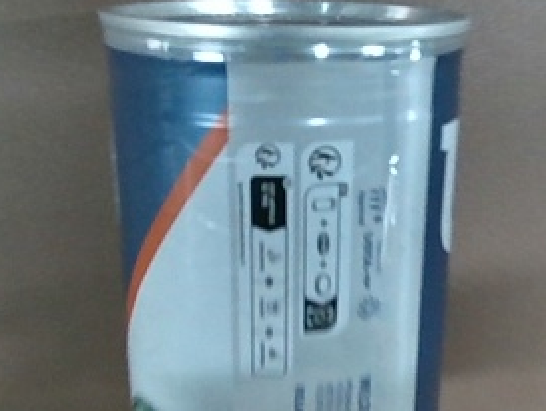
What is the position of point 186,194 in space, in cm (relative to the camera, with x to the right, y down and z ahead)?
(-1.5, -0.2, 14.4)

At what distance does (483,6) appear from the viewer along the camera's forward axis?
0.637 ft

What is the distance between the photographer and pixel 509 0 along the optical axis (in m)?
0.193

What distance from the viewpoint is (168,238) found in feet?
0.487

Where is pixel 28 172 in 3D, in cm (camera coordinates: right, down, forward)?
(-6.5, -0.9, 21.5)

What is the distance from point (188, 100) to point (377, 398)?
0.071 meters

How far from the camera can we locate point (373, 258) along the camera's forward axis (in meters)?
0.147

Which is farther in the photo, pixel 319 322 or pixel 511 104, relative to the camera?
pixel 511 104

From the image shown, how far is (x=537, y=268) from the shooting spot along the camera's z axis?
0.217 meters

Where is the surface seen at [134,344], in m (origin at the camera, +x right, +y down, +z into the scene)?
(-0.028, 0.029, 0.164)

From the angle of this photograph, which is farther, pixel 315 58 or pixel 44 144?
pixel 44 144

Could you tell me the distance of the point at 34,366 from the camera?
235 millimetres

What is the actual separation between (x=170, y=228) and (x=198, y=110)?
0.078 ft

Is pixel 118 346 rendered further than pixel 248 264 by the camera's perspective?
Yes

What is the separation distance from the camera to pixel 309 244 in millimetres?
144

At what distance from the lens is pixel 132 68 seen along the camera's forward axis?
5.69 inches

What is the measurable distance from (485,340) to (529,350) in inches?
0.56

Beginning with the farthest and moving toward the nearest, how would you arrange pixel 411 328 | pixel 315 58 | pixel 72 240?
pixel 72 240, pixel 411 328, pixel 315 58

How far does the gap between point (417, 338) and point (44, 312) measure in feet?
0.386

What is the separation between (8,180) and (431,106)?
0.399 ft

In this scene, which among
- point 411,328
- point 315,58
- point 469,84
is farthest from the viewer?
point 469,84

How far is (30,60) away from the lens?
205 millimetres

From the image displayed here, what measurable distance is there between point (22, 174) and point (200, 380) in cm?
9.1
